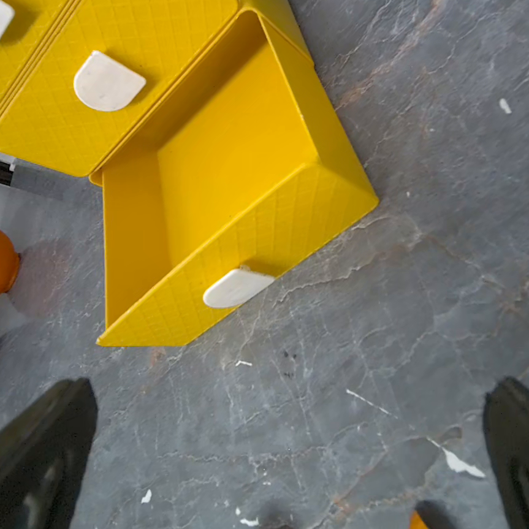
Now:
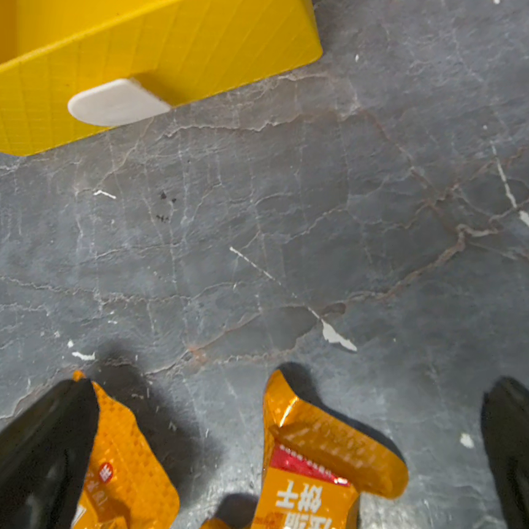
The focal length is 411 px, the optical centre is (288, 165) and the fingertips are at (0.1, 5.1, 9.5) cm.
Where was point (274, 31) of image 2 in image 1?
[330, 200]
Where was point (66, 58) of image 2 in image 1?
[195, 266]
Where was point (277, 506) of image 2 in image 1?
out of view
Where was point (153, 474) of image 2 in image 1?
out of view
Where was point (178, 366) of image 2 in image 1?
[327, 520]
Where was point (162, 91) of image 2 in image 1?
[266, 268]
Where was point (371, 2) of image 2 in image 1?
[407, 147]
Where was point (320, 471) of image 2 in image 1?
out of view
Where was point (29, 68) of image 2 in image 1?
[174, 279]
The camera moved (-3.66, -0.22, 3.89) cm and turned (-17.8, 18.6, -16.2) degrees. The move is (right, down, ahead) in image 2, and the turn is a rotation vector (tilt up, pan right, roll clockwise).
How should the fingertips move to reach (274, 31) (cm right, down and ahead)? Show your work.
In image 1: (330, 200)
Lens distortion: small
With the camera's turn undone = (330, 200) rotated by (17.8, -18.6, 16.2) degrees = (202, 62)
Disparity in x = 202 - 274 = -72 px
Pixels from centre = 202 - 288 = -86 px
Depth = (focal length × move right - pixels from centre × move ahead) / disparity = (411 × (-3.66) - (-86) × 3.89) / (-72) = (-1504.26 - (-334.54)) / (-72) = -1169.72 / (-72) = 16.2 cm
Right of the camera ≈ -0.5 cm
Down from the camera ≈ -4.9 cm
From the fingertips = (right, down, depth) - fingertips = (-0.5, -4.9, 16.2) - (0.1, 5.1, 9.5) = (-0.6, -10.0, 6.7) cm
Between the fingers? no
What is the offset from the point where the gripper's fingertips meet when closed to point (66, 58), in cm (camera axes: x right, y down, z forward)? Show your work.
In image 1: (195, 266)
Lens distortion: small
With the camera's turn undone = (195, 266) rotated by (17.8, -18.6, 16.2) degrees = (32, 88)
Disparity in x = 32 - 66 = -34 px
Pixels from centre = 32 - 288 = -256 px
Depth = (focal length × move right - pixels from centre × move ahead) / disparity = (411 × (-3.66) - (-256) × 3.89) / (-34) = (-1504.26 - (-995.84)) / (-34) = -508.42 / (-34) = 15.0 cm
Right of the camera ≈ -8.1 cm
Down from the camera ≈ -3.6 cm
From the fingertips = (right, down, depth) - fingertips = (-8.1, -3.6, 15.0) - (0.1, 5.1, 9.5) = (-8.2, -8.7, 5.5) cm
Between the fingers? no
